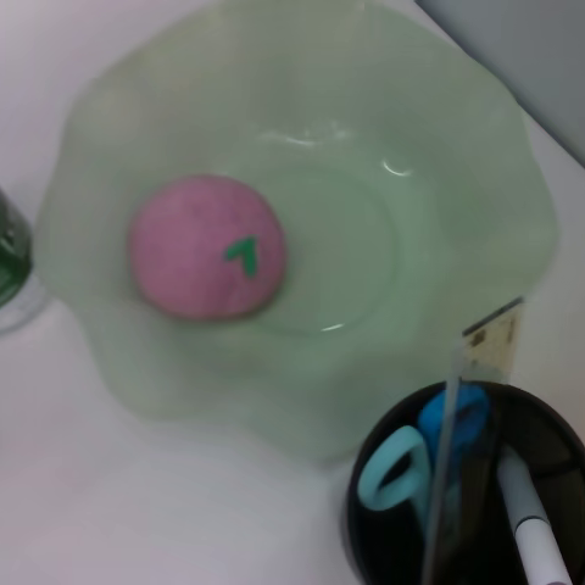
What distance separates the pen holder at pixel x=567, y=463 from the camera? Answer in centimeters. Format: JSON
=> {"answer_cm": 24.6}
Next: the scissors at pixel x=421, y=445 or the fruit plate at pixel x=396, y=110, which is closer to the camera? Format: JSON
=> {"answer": "scissors"}
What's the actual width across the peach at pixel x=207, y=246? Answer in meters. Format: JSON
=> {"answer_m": 0.066}
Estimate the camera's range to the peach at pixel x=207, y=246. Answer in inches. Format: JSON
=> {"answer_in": 12.0}
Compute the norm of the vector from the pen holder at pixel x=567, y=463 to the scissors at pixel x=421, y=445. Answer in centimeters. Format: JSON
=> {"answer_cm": 5.1}
